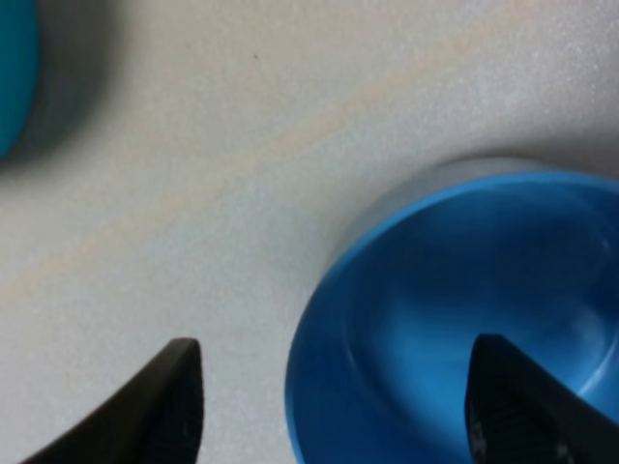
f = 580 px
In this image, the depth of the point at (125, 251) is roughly 7.6in.
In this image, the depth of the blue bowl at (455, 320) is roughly 7.5in.
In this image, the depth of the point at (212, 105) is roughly 7.0in.
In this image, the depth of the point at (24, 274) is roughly 7.7in.
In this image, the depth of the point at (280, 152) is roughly 7.1in.
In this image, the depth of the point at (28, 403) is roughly 8.4in.
